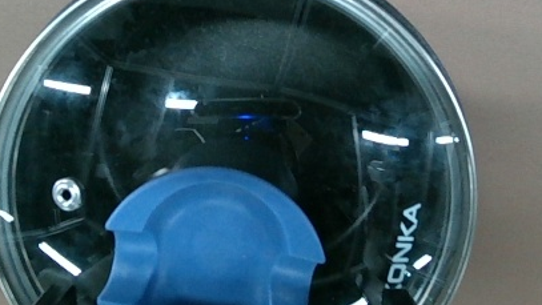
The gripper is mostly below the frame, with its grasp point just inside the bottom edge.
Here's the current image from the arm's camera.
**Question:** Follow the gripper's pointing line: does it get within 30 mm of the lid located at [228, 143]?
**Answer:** no

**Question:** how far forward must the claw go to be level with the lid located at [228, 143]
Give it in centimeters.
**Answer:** Estimated 1.0 cm.

